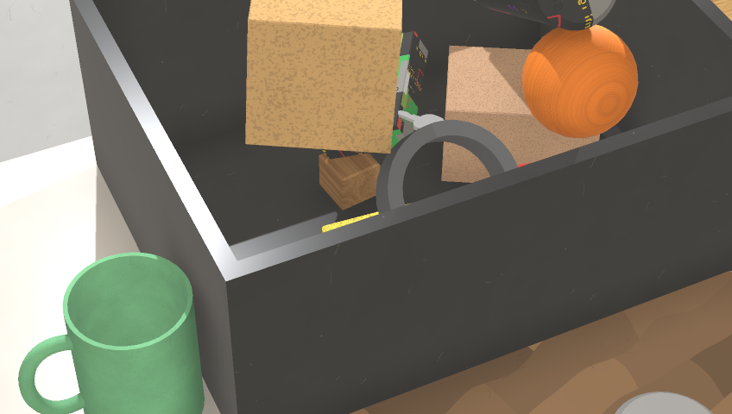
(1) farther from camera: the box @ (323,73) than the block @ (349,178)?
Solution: no
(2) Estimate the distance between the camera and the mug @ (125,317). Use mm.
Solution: approx. 998 mm
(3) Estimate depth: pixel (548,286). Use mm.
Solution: approx. 1004 mm
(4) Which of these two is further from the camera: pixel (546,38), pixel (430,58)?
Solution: pixel (430,58)
